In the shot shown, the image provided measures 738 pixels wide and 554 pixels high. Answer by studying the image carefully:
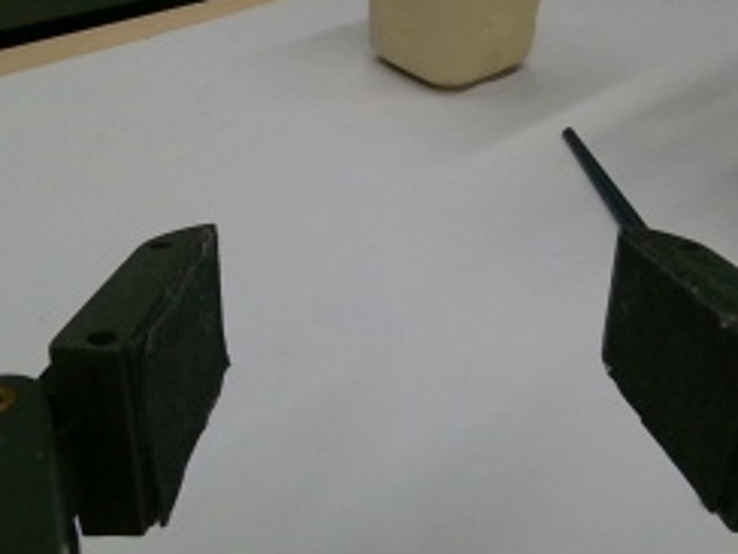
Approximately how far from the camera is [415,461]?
0.624 feet

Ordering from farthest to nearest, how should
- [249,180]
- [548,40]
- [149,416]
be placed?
[548,40] > [249,180] > [149,416]

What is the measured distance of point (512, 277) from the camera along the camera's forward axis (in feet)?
0.83

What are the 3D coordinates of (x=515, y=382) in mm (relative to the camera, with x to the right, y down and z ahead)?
(48, 34, 214)

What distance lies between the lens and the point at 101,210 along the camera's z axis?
0.933 feet

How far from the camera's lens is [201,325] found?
0.306 feet

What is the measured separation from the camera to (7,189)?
29.5cm

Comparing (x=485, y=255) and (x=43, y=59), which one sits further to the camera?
(x=43, y=59)

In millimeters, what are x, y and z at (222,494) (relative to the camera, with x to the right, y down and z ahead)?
(-40, 60, 181)

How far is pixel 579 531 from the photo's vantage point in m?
0.17

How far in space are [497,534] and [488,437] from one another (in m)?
0.03

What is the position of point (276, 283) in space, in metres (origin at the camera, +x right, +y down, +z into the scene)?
(-0.035, 0.002, 0.249)

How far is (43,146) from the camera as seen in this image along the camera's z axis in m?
0.33

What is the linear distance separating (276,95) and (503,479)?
0.868ft

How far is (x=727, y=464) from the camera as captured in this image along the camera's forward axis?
78mm

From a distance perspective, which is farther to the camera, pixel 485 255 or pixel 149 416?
pixel 485 255

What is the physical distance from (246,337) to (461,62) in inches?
8.57

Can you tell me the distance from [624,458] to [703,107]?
259mm

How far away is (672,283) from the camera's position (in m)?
0.09

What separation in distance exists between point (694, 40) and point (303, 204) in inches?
12.71

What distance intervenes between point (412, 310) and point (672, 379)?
15.3 centimetres

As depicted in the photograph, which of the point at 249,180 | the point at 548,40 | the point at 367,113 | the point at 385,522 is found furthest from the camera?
the point at 548,40

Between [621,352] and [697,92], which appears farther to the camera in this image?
[697,92]
